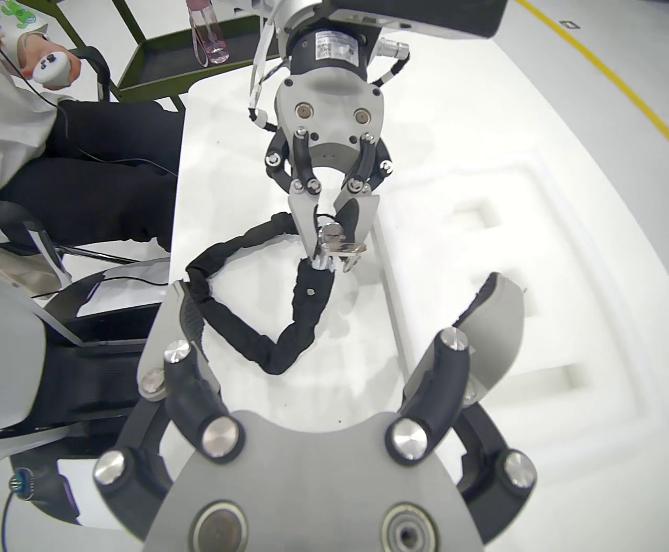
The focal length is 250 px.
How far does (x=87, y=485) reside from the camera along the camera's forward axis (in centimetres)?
43.5

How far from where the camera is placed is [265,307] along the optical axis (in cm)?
29.5

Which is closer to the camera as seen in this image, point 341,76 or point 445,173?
point 341,76

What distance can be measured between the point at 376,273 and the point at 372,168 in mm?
142

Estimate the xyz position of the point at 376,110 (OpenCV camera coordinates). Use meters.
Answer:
(0.036, -0.106, 0.165)

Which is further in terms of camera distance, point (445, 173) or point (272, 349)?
point (445, 173)

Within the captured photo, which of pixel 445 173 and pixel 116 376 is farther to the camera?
pixel 116 376

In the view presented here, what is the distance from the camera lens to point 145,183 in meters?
0.504

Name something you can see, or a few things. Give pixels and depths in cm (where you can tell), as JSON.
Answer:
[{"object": "black fabric-covered chain", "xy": [246, 334]}, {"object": "white foam tray", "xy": [522, 234], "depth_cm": 24.9}, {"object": "silver key", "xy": [341, 248], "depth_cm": 16.0}]

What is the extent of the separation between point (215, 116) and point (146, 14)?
2.737 m

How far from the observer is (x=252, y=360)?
25.5 cm

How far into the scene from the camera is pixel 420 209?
0.906ft

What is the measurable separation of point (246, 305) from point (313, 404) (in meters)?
0.134

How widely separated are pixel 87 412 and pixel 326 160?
2.368ft

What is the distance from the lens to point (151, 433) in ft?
0.226

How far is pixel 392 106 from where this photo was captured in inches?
15.33

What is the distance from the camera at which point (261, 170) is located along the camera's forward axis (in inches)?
14.86

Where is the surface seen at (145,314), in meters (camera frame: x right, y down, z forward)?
(-0.421, 0.113, 0.584)
